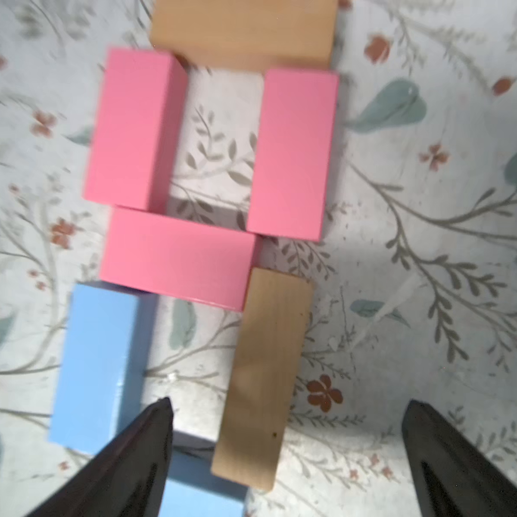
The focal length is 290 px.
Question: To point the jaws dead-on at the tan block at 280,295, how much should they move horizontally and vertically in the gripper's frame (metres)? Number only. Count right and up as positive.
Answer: [-0.01, 0.03]

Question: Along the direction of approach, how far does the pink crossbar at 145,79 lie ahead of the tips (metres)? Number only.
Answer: 0.07

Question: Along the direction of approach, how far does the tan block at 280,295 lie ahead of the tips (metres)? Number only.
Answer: 0.03

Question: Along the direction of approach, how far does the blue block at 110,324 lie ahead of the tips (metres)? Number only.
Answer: 0.03

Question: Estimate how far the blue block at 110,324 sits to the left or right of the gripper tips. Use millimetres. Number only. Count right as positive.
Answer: -73

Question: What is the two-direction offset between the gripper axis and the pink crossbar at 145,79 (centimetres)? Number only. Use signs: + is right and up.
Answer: [-6, 9]

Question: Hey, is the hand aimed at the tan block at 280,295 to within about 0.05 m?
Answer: Yes.

